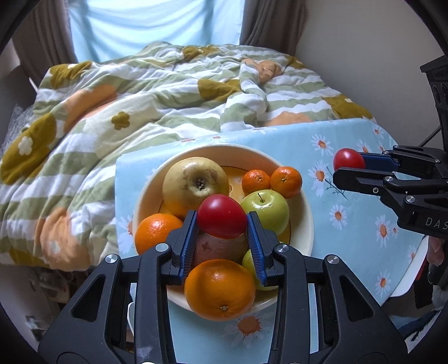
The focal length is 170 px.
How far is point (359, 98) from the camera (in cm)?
71.3
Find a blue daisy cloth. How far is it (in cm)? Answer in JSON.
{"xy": [355, 228], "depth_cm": 20.6}
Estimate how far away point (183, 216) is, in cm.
15.9
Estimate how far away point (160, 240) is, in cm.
12.8
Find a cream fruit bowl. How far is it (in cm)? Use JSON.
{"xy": [237, 160], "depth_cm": 22.7}
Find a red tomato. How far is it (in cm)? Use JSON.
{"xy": [220, 216], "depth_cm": 10.3}
